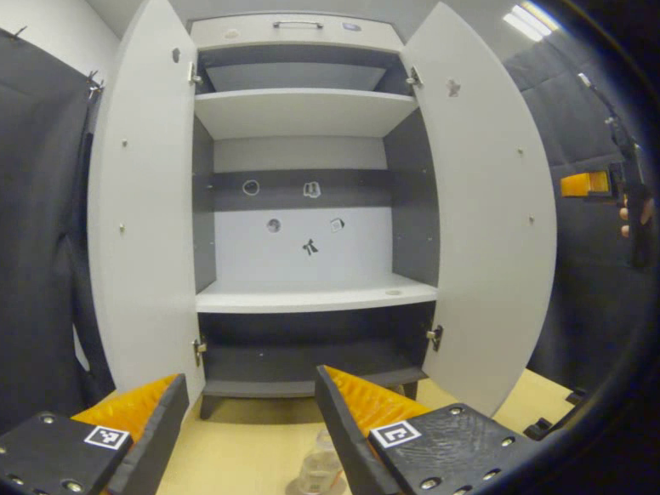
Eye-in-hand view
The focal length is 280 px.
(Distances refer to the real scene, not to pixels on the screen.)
Going straight from the spot at (128, 293) to the spot at (54, 375) covers 92.3 centimetres.
Going straight from the spot at (230, 315) to the spot at (64, 279) covers 67.5 centimetres.
Going straight from the spot at (111, 109) to the spot at (418, 190) covers 61.1 centimetres.
From the camera's viewpoint, the farther of the spot at (24, 190) and the spot at (64, 279) is the spot at (64, 279).
Seen from the camera, the spot at (418, 190) lies at a depth of 61.5 centimetres.
Seen from the camera, of the spot at (111, 109) and the spot at (230, 315) the further one is the spot at (230, 315).
The depth of the spot at (128, 293) is 21.4 centimetres.
